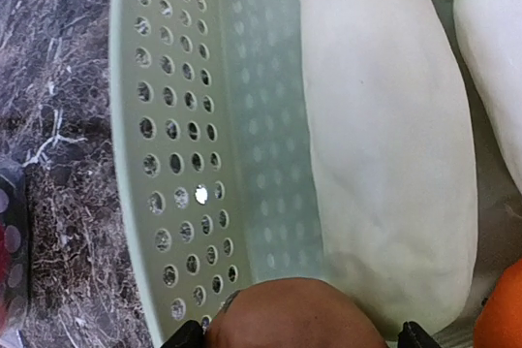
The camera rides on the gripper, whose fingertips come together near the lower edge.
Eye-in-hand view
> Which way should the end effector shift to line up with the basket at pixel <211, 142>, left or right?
left
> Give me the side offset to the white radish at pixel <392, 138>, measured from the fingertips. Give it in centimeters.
right by 2.8 centimeters
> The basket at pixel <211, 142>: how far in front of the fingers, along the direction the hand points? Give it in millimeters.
93 millimeters
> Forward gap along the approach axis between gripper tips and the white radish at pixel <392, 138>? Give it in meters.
0.034 meters
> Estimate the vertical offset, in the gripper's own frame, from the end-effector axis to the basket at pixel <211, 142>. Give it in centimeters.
up by 3.0 centimeters
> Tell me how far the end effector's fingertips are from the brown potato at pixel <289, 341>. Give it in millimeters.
20 millimeters
